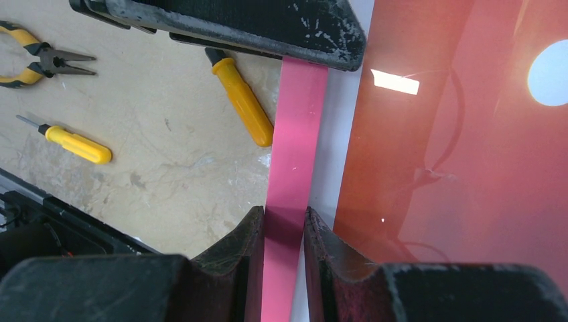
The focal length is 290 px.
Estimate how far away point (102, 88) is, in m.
0.29
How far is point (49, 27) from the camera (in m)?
0.30
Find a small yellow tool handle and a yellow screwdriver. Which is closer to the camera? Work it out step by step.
Small yellow tool handle: pixel (239, 92), depth ≈ 21.8 cm
Yellow screwdriver: pixel (89, 150), depth ≈ 29.7 cm
Depths: 21.8 < 29.7
Closer: small yellow tool handle
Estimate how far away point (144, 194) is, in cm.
30.1
